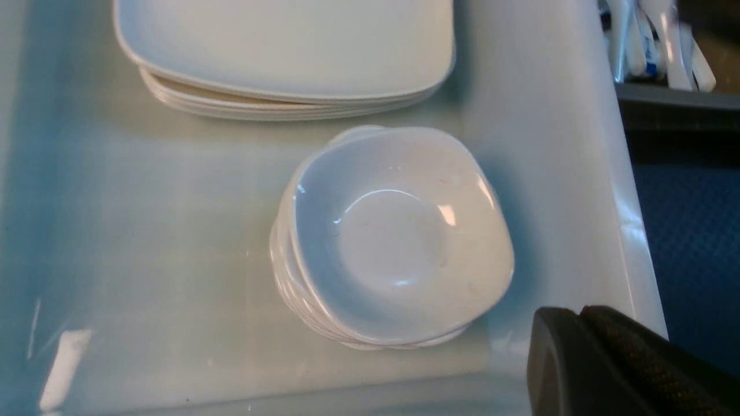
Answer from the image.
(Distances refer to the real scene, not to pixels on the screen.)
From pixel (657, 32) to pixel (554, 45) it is nine inches.
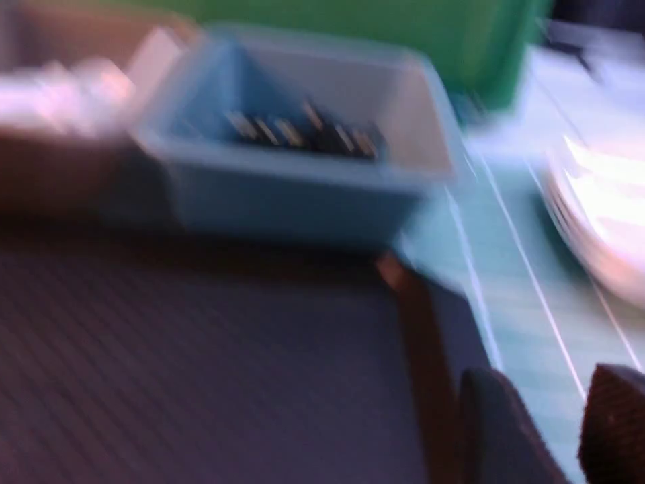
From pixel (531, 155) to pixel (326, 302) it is sixteen inches.
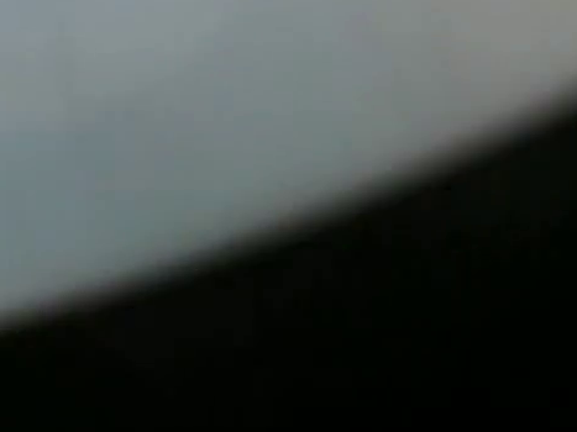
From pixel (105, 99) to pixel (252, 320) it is one inch.
